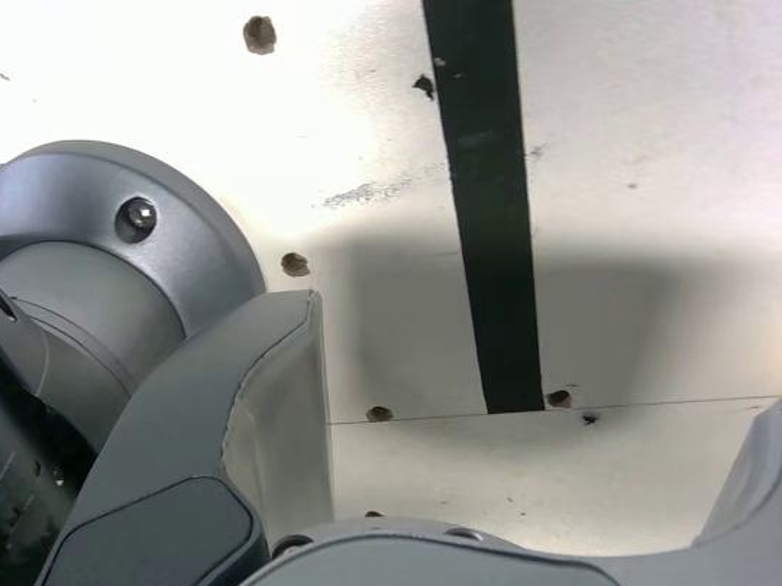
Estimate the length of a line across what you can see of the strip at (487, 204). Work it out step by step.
True span ≈ 2.0 cm
Endpoints: (455, 209), (527, 199)
Span in pixels = √((527 − 455)² + (209 − 199)²) = 73 px
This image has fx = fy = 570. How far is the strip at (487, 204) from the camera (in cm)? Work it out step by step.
Distance from the camera = focal length × true span ÷ span in pixels = 570 × 2.0 ÷ 73 = 15.6 cm
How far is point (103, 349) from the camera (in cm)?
14.4
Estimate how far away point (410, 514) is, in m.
0.254
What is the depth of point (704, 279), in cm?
16.2
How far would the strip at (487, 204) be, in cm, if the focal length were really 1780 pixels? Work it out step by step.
Distance from the camera = focal length × true span ÷ span in pixels = 1780 × 2.0 ÷ 73 = 48.8 cm
